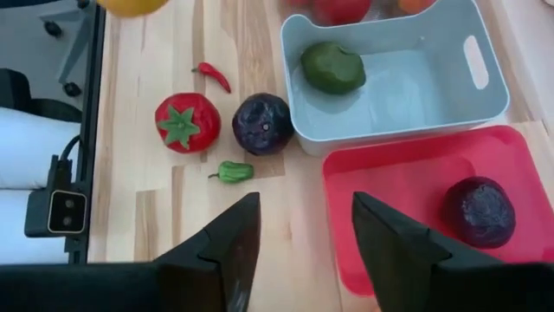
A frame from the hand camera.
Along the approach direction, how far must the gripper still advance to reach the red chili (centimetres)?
Around 27 centimetres
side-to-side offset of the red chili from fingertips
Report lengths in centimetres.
10 centimetres left
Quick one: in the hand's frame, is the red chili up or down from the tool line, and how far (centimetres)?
3 centimetres up
